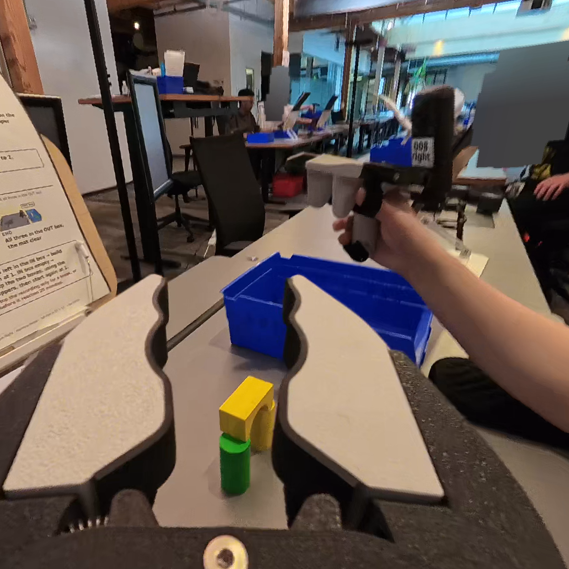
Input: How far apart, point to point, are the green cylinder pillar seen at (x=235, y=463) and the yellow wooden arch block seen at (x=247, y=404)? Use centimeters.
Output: 5.7
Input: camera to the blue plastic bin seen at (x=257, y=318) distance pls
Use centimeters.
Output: 56.1
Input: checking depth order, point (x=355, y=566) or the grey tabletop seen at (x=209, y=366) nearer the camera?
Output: point (x=355, y=566)
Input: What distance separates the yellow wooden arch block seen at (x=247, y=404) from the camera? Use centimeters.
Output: 36.0
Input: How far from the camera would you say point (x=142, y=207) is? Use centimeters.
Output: 261.6
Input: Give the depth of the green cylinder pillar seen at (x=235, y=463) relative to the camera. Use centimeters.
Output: 34.8
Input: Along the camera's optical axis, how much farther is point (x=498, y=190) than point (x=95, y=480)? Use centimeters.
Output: 170.0
